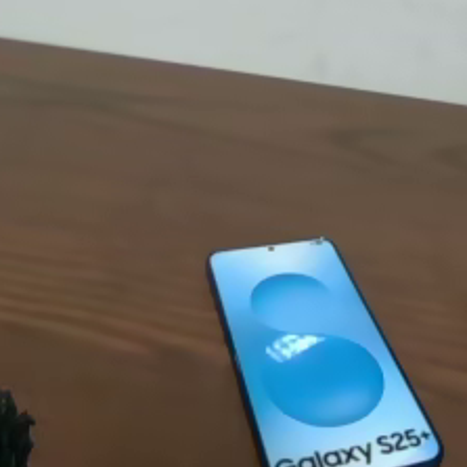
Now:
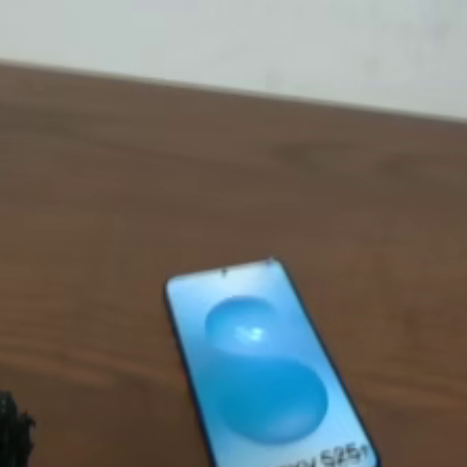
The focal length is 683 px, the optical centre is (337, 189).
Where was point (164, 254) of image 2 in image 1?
[207, 231]
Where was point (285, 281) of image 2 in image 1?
[337, 261]
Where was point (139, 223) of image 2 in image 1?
[181, 199]
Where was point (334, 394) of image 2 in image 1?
[390, 378]
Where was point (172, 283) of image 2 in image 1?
[216, 257]
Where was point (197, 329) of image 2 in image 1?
[242, 303]
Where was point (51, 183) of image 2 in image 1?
[92, 158]
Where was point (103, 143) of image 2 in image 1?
[146, 123]
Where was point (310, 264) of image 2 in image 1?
[363, 247]
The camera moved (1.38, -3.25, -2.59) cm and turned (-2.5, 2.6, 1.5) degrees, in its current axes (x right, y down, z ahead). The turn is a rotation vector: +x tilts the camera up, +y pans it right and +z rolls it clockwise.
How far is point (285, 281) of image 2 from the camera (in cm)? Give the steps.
In image 1: (337, 261)
Lens distortion: small
With the camera's turn undone = (337, 261) rotated by (2.5, -2.6, -1.5) degrees = (308, 231)
Shift in y = 231 - 281 = -50 px
Pixels from centre = 231 - 189 = 42 px
Depth = (focal length * move down - pixels from centre * move ahead) / shift = (683 * (-3.25) - 42 * (-2.59)) / (-50) = (-2219.75 - (-108.78)) / (-50) = -2110.97 / (-50) = 42.2 cm
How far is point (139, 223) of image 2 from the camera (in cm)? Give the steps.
In image 1: (181, 199)
Lens distortion: small
With the camera's turn undone = (181, 199) rotated by (2.5, -2.6, -1.5) degrees = (148, 174)
Shift in y = 174 - 223 = -49 px
Pixels from centre = 174 - 189 = -15 px
Depth = (focal length * move down - pixels from centre * move ahead) / shift = (683 * (-3.25) - (-15) * (-2.59)) / (-49) = (-2219.75 - 38.85) / (-49) = -2258.6 / (-49) = 46.1 cm
